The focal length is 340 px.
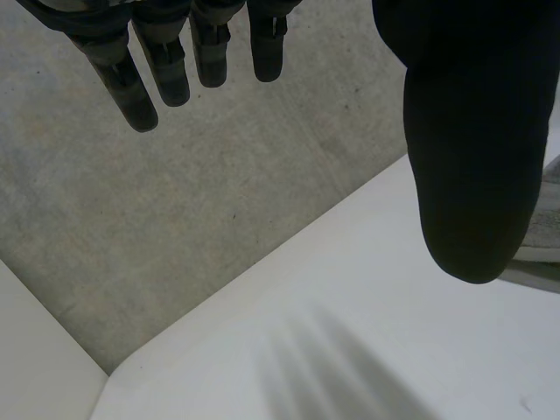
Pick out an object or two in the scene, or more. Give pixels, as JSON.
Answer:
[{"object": "towel", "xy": [547, 220]}]

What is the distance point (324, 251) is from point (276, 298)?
105mm

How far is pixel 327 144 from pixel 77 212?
1.563 ft

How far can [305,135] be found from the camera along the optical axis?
0.674m

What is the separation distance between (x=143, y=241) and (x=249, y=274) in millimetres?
204

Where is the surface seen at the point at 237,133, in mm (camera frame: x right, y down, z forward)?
(-81, -149, 643)

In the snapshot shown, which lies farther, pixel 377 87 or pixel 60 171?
pixel 377 87

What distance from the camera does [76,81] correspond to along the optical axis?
1.878 feet

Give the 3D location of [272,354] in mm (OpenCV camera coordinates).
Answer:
(-9, 156, 376)

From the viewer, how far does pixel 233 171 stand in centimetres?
64.8

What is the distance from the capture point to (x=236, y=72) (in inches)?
24.84

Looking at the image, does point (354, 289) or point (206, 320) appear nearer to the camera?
point (354, 289)

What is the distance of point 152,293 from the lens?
0.638 metres

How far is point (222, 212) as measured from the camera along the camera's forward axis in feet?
2.138

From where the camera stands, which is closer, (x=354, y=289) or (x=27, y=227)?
(x=354, y=289)

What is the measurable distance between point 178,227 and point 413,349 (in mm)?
475

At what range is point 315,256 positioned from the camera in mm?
532

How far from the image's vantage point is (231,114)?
637 millimetres
